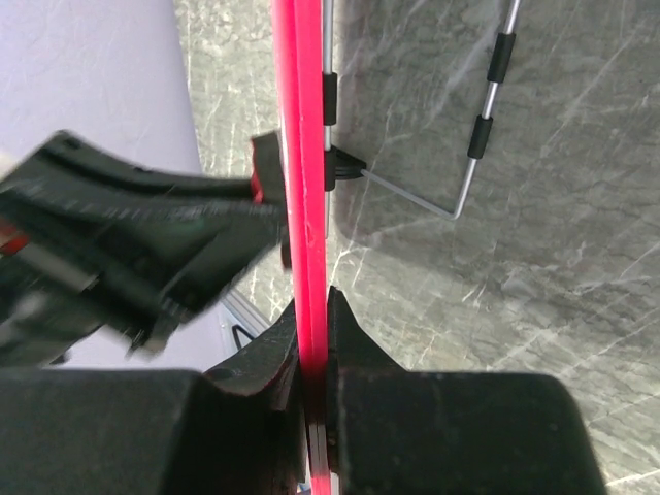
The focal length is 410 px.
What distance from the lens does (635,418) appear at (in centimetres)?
25.2

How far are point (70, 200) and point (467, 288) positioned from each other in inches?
10.56

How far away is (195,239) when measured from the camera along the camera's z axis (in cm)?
18.8

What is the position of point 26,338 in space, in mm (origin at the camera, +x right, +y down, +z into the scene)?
(-154, 46, 197)

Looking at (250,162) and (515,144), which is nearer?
(515,144)

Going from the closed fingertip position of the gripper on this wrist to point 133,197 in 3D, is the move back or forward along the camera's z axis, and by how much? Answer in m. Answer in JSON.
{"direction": "forward", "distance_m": 0.027}

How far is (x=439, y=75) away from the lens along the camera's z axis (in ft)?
0.897

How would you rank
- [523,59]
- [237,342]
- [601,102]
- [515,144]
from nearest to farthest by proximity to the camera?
[601,102] < [523,59] < [515,144] < [237,342]

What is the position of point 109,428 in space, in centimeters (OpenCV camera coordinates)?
(-1.8, 1.4, 3.1)

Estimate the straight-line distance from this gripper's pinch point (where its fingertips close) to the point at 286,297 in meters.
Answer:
0.442

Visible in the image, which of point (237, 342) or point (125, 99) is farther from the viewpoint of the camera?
point (237, 342)

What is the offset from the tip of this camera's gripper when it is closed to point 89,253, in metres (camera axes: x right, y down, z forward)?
(-0.101, -0.015, 0.023)

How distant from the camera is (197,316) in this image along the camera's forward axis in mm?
205

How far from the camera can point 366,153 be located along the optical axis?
1.157ft

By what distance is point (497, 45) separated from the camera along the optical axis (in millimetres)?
236

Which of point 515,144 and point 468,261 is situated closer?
point 515,144

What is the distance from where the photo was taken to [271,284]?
1.982 feet

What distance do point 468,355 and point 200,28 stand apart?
0.483 metres

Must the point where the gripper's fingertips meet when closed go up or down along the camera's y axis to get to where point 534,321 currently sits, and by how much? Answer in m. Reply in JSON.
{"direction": "down", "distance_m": 0.035}

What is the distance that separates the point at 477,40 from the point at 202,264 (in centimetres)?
20.8

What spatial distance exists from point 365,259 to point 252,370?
335 mm

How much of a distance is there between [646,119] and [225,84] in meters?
0.443

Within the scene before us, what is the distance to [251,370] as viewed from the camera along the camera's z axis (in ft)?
0.245

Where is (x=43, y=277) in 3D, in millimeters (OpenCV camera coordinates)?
(-125, 14, 170)

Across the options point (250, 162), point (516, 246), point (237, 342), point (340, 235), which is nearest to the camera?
point (516, 246)

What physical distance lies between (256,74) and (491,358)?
368 millimetres

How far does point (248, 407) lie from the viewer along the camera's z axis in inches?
1.78
